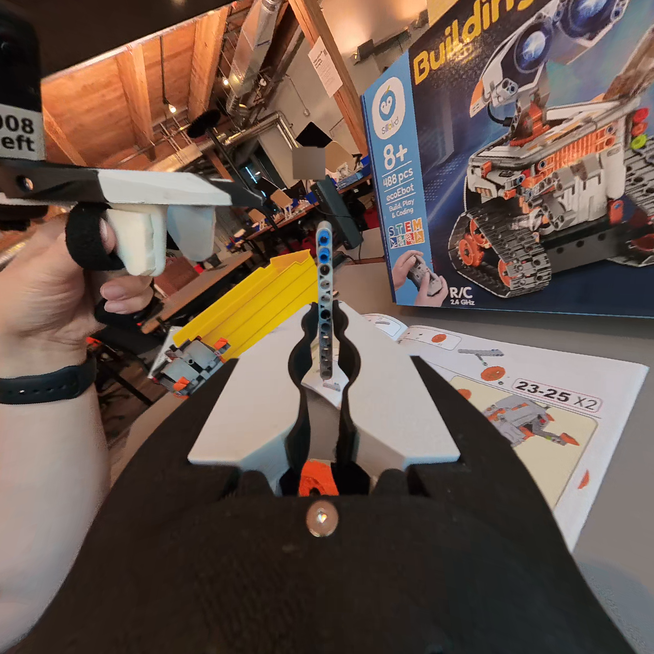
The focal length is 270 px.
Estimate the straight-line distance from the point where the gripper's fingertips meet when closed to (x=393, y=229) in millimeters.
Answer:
186

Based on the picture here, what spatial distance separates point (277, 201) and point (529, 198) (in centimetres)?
374.7

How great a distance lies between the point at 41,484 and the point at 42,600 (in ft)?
0.318

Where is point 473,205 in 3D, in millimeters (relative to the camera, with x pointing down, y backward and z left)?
(-97, -220, -117)

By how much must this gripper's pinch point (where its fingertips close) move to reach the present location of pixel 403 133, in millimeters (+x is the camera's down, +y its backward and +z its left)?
(-164, -99, -72)

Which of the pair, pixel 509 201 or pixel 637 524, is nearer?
pixel 637 524

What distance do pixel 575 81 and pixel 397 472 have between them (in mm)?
230

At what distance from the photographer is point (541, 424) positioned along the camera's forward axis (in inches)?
6.60

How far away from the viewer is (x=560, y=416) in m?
0.165

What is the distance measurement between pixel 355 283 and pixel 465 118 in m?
0.329

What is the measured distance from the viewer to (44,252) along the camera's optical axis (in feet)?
0.548

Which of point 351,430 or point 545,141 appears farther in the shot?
point 545,141

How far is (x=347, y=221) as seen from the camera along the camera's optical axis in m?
0.689

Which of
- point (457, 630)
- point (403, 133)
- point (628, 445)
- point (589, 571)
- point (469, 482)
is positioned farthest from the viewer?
point (403, 133)

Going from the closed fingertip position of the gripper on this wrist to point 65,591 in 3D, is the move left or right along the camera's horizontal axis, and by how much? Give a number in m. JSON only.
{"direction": "left", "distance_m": 0.041}

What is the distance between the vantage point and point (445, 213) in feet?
0.793

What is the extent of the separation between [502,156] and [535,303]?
0.108 meters

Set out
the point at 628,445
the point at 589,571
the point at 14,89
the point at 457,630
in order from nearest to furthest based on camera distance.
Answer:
1. the point at 457,630
2. the point at 589,571
3. the point at 628,445
4. the point at 14,89

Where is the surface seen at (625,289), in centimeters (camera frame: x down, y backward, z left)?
(-2.3, -16.4, -17.8)

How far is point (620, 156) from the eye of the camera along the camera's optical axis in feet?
0.486

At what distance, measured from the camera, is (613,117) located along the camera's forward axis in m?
0.146

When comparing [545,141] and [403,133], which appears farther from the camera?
[403,133]

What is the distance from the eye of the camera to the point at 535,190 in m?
0.184

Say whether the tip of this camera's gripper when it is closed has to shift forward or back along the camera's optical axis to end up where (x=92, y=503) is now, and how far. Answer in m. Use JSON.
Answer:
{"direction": "forward", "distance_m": 0.112}

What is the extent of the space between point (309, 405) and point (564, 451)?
8.64 inches

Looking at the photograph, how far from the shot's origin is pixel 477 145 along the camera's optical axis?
0.205m

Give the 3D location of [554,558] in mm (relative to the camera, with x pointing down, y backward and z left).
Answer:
(41, -48, -40)
